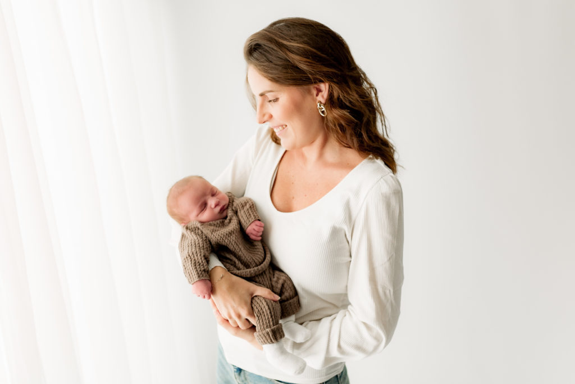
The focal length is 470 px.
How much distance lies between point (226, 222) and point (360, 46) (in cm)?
101

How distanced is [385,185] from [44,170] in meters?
0.87

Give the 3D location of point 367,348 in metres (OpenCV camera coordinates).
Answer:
(0.21, 0.42, 1.26)

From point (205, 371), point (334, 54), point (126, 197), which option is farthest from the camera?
point (205, 371)

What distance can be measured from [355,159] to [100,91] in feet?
2.76

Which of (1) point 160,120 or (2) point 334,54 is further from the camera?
(1) point 160,120

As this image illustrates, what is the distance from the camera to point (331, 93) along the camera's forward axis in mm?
1265

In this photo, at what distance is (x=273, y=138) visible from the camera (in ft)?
4.94

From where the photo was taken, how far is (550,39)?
66.3 inches

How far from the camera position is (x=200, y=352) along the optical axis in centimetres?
237

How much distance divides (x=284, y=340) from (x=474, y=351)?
1230 millimetres

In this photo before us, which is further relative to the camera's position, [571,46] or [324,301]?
[571,46]

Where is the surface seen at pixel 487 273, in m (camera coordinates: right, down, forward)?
(0.83, 0.34, 1.99)

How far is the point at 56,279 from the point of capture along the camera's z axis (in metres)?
1.21

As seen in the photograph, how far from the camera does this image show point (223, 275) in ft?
4.14

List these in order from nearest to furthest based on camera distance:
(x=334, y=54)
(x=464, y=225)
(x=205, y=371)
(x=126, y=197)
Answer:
(x=334, y=54), (x=126, y=197), (x=464, y=225), (x=205, y=371)

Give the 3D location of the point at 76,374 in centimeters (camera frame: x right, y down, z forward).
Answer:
(-57, 49, 128)

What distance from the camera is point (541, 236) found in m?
1.85

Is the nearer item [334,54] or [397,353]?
[334,54]

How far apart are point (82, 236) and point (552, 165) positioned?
1.65 m

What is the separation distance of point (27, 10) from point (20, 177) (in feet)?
1.46

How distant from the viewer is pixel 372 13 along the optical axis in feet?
6.21

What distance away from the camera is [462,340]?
6.94 feet
